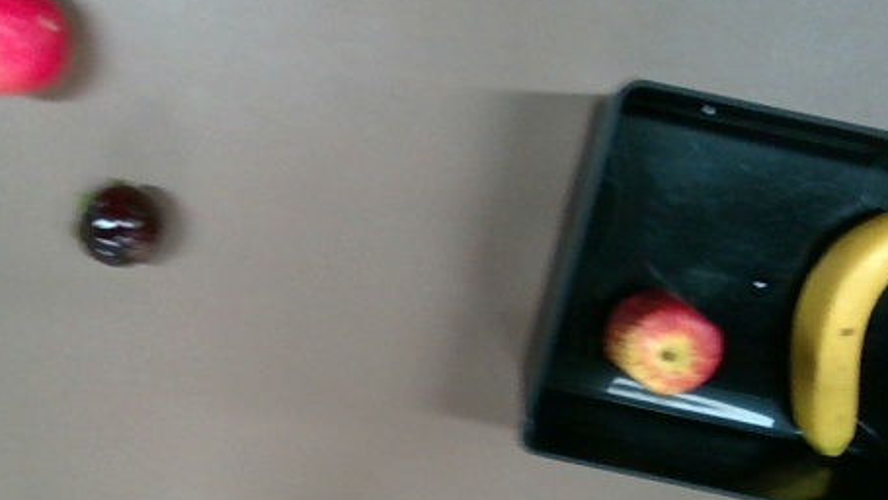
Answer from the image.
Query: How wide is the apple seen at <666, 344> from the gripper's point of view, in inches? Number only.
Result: 3.1
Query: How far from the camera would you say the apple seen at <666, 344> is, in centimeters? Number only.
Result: 50.6
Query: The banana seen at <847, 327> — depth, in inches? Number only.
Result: 20.3
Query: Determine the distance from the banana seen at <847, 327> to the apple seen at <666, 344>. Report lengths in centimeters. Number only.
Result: 13.0
